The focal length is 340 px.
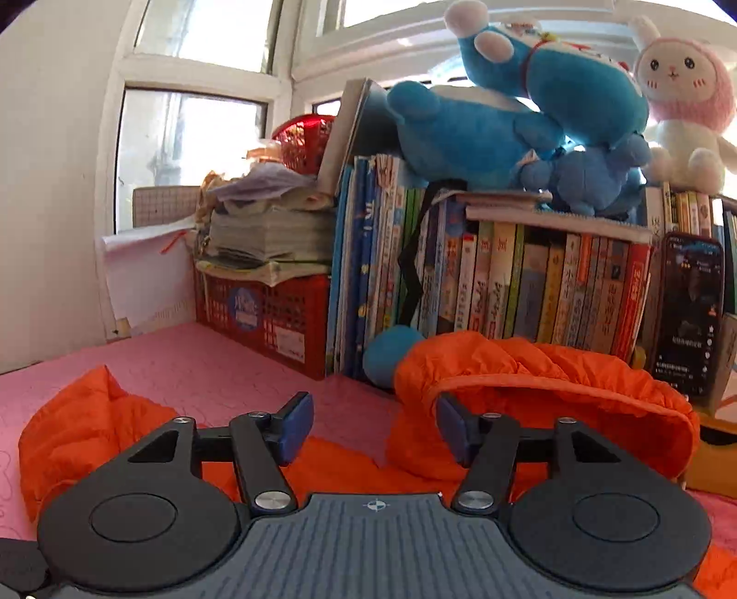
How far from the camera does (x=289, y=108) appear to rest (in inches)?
27.97

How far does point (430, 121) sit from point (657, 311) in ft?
1.002

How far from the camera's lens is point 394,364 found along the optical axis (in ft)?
1.225

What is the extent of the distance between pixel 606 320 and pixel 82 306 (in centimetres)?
76.8

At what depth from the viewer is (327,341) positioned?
1.461 feet

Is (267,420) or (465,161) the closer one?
(267,420)

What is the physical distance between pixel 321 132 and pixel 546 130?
0.290m

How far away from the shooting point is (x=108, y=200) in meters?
0.455

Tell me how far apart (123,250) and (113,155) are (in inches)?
7.11

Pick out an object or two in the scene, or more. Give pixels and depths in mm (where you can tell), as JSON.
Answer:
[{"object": "phone", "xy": [691, 314]}, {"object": "sleeve", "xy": [92, 424], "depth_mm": 202}, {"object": "pink-and-white plush bunny", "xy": [687, 102]}]

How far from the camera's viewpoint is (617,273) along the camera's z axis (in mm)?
277

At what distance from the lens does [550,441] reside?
80 millimetres

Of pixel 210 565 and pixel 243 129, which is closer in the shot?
pixel 210 565

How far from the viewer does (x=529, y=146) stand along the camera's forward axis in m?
0.308

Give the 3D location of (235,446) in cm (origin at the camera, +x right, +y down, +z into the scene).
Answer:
(-3.5, 3.2, 7.7)

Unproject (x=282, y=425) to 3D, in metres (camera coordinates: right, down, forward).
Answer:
(-0.028, 0.032, 0.097)

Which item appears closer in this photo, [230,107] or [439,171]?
[439,171]

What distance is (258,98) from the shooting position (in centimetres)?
64.6
